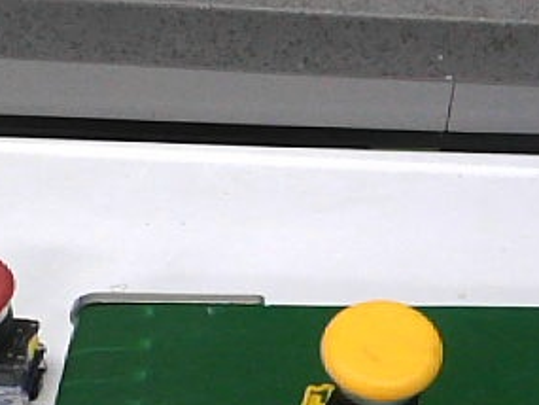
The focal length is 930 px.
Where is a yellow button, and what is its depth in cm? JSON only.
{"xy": [381, 347], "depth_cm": 29.3}
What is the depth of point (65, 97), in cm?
54.5
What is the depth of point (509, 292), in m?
0.495
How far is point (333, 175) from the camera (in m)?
0.551
